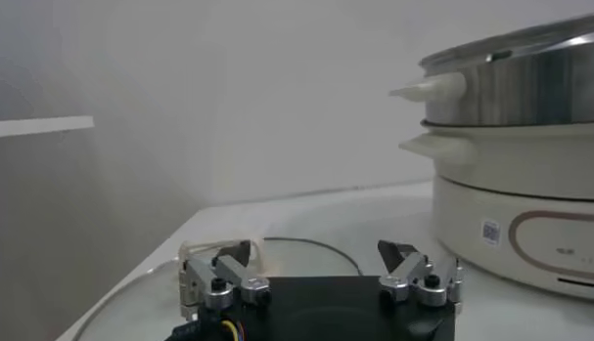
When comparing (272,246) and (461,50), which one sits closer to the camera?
(461,50)

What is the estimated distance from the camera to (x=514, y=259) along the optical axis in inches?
10.84

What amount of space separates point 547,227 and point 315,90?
0.48 m

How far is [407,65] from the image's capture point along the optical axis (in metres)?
0.63

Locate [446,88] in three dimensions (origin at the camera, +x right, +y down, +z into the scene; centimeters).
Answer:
(13.5, -7.4, 28.8)

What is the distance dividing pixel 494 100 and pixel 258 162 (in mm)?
494

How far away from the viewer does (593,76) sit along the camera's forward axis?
0.21m

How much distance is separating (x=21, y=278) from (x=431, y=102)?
1.00 meters

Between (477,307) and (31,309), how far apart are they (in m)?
1.01

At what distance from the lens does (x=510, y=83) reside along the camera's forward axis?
248 mm

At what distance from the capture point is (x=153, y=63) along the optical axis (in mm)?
655

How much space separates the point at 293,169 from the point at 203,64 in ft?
0.92

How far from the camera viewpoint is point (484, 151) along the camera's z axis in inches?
11.05

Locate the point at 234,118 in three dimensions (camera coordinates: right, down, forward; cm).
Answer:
(-13.0, -10.8, 67.1)

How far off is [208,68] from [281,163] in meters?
0.24

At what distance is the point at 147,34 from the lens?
0.64 metres

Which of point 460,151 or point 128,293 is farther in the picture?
point 128,293

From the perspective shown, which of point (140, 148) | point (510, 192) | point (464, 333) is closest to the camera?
point (464, 333)

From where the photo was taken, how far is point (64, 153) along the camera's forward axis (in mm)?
708

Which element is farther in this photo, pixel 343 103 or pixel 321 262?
pixel 343 103

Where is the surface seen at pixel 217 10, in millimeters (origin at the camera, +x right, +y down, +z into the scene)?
(-155, -313, 626)

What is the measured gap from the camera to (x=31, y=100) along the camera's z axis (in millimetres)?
685

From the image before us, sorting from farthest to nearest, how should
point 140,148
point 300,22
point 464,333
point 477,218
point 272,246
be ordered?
point 140,148, point 300,22, point 272,246, point 477,218, point 464,333
